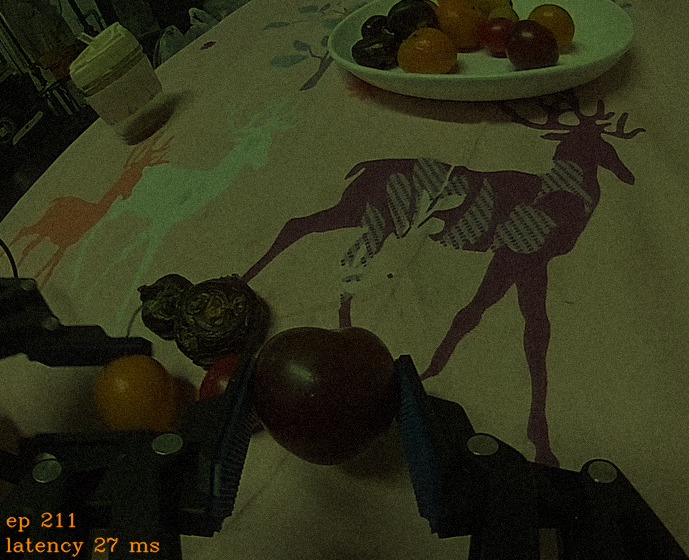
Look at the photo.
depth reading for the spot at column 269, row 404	10.3 cm
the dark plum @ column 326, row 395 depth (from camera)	9.9 cm
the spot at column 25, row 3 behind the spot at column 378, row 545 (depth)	123.9 cm
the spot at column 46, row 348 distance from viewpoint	14.4 cm
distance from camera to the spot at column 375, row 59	28.8 cm
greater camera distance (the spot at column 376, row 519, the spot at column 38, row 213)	The spot at column 38, row 213
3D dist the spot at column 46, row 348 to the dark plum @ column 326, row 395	13.2 cm
